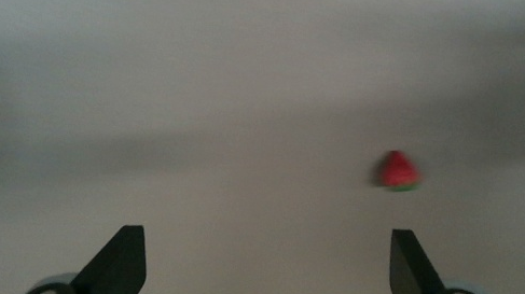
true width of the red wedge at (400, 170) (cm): 3.4
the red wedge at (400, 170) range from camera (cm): 38.5
